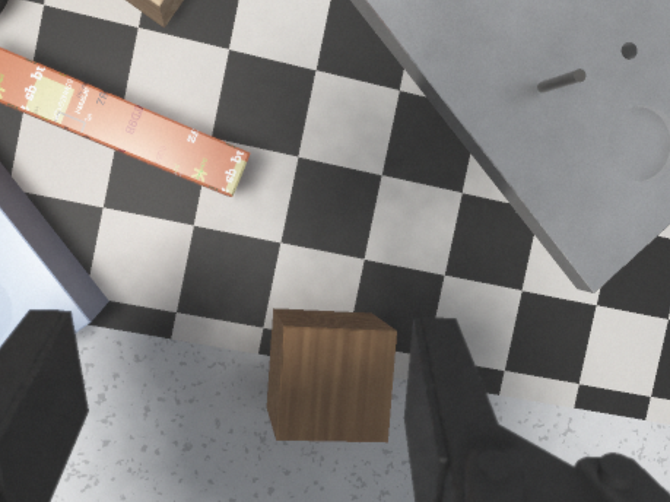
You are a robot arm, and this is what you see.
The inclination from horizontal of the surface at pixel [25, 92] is 0°.
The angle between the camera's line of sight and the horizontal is 79°.
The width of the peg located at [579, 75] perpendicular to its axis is 0.5 centimetres.
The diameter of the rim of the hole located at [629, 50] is 0.7 centimetres.
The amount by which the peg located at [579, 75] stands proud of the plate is 3.0 centimetres.
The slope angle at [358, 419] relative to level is 0°.
